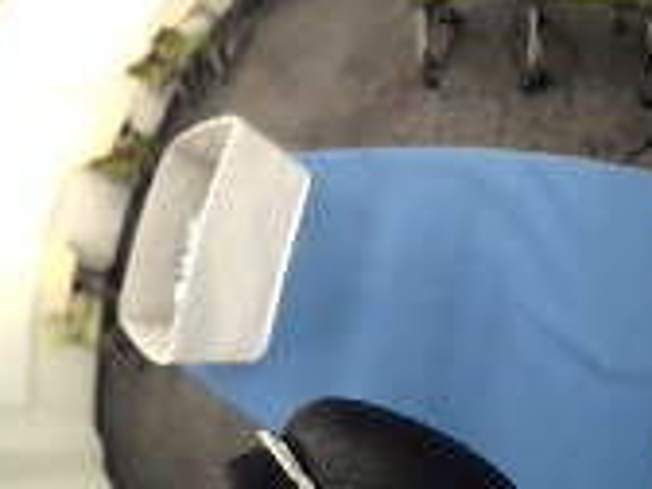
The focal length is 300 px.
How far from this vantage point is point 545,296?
282 millimetres

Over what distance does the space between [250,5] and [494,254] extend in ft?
12.551

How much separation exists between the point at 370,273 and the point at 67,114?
112.97 inches

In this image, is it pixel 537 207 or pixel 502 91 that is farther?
pixel 502 91

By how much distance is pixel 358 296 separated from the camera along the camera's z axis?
15.71 inches

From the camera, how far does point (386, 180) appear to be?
0.425 m

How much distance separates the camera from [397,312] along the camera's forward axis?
0.366 meters

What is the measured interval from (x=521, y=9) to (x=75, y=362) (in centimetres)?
402.9

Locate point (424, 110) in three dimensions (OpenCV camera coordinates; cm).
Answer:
(44.8, -61.0, 126.4)

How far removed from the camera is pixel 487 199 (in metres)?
0.345

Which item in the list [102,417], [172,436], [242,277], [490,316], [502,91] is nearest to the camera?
[490,316]

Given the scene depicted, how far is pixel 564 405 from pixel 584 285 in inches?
5.18

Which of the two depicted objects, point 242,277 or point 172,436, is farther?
point 172,436

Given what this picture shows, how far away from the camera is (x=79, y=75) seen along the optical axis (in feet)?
6.116

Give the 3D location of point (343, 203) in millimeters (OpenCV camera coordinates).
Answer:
(27, -62, 451)

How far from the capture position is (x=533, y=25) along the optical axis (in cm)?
83.0

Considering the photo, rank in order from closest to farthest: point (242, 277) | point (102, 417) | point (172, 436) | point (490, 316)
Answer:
1. point (490, 316)
2. point (242, 277)
3. point (172, 436)
4. point (102, 417)

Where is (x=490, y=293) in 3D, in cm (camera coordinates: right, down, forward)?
(18.9, 5.5, 31.5)

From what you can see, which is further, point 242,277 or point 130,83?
point 130,83

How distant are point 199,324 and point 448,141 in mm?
1166

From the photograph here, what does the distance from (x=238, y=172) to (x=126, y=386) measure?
2.444 m

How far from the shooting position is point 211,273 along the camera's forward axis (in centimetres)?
37.2

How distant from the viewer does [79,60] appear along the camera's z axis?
71.98 inches
